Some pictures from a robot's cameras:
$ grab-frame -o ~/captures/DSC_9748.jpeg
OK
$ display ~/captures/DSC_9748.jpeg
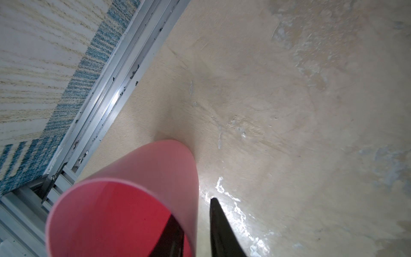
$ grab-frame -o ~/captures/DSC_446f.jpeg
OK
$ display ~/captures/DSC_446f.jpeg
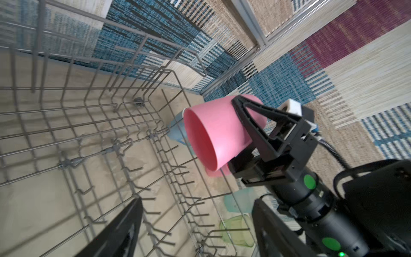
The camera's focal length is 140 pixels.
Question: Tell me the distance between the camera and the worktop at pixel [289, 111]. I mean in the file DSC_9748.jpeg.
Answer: About 14.7 centimeters.

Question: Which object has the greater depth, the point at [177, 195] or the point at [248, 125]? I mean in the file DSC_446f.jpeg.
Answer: The point at [177, 195].

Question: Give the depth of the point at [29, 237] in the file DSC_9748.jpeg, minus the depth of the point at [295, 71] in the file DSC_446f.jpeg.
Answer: -36.6 centimeters.

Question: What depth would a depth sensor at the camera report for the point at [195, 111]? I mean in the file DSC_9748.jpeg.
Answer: About 16.2 centimeters.

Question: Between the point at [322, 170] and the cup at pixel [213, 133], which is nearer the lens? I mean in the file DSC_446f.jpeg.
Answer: The cup at pixel [213, 133].

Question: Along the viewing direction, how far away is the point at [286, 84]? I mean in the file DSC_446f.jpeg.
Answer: About 61.3 centimeters.

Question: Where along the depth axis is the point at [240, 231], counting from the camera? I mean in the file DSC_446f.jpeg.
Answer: About 44.9 centimeters.

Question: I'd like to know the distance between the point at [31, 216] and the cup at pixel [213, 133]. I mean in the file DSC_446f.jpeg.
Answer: About 31.2 centimeters.

